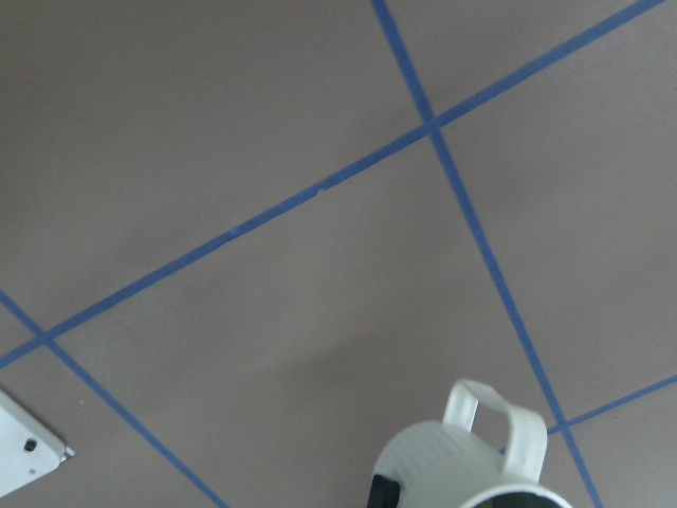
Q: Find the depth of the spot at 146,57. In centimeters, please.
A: 35.5
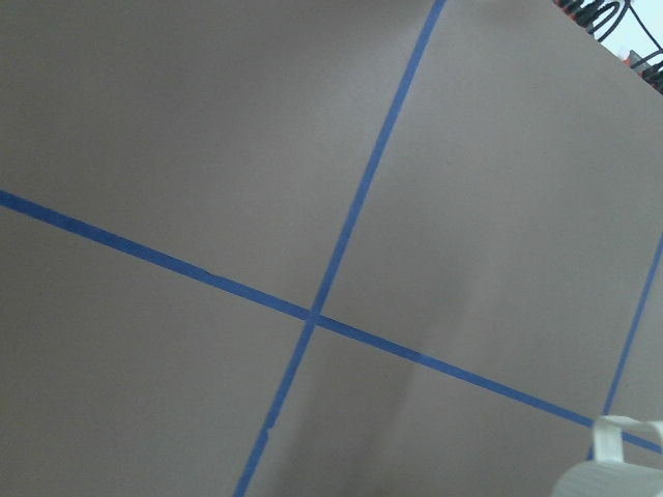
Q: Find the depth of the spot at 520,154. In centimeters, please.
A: 51.9
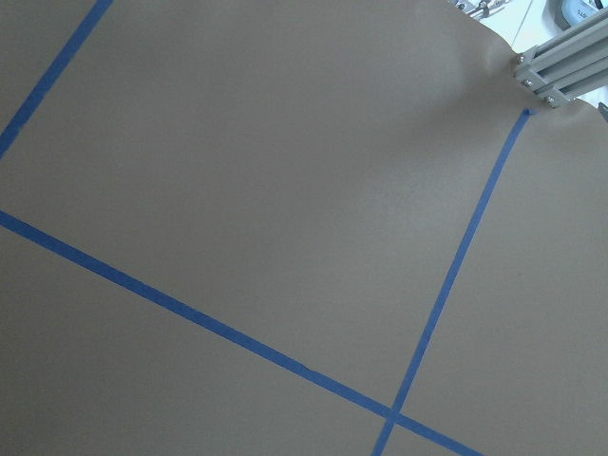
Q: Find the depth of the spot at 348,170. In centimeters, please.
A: 41.9
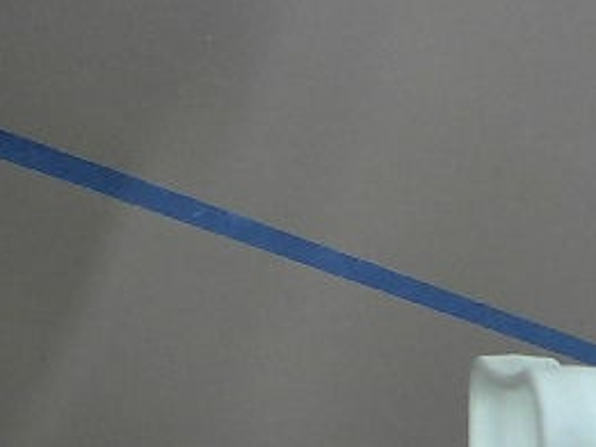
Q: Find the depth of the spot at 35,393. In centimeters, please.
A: 39.9
